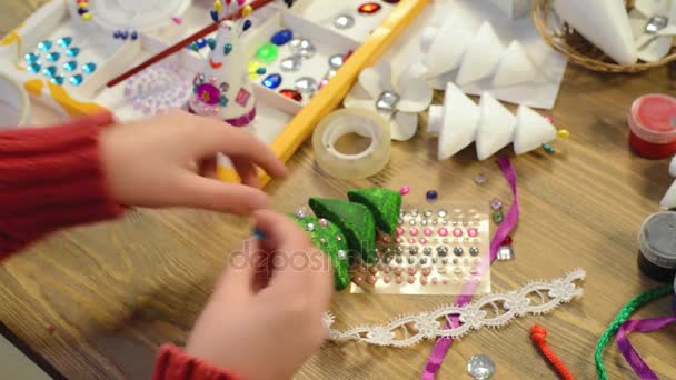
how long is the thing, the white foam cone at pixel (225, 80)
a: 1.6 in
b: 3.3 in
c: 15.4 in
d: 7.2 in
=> b
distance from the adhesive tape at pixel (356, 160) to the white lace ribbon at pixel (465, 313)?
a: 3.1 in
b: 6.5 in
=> b
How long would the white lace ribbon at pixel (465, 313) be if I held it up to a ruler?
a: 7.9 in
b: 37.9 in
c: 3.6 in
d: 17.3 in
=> a
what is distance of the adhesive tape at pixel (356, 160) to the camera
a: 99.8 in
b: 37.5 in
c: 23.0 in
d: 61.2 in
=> b
